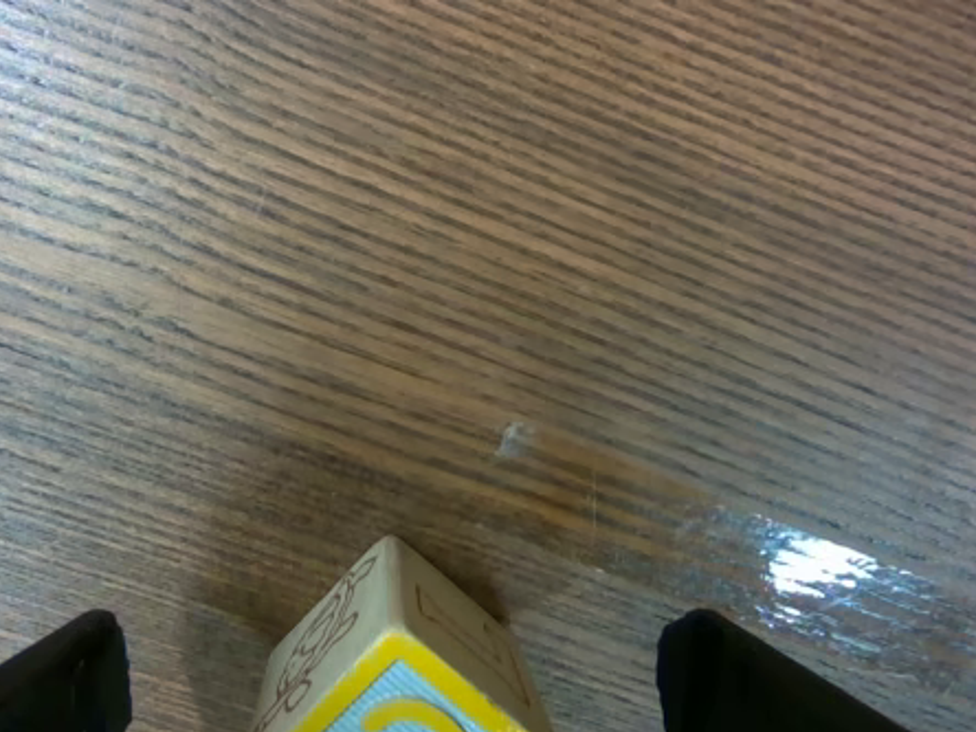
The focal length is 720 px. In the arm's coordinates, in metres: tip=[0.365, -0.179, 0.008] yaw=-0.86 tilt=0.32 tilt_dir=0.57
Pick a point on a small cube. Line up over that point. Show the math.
Small cube: at (359, 658)
Where the gripper would land: (400, 650)
Offset right in the picture ≈ -0.005 m
Offset up in the picture ≈ 0.005 m
Picture right, in the arm's axes = (cos(yaw), sin(yaw)) = (cos(-0.86), sin(-0.86)) = (0.652, -0.758)
Picture up, in the arm's axes = (-sin(yaw), cos(yaw)) = (0.758, 0.652)
Move = offset right × picture right + offset up × picture up = -0.005 × (0.652, -0.758) + 0.005 × (0.758, 0.652) = (0.001, 0.007) m
Goal = tip + move = (0.365, -0.179) + (0.001, 0.007) = (0.366, -0.172) m
Length of the move = √(0.001² + 0.007²) = 0.007 m
Already lined up (within 0.02 m)? 0.007 < 0.02, so yes
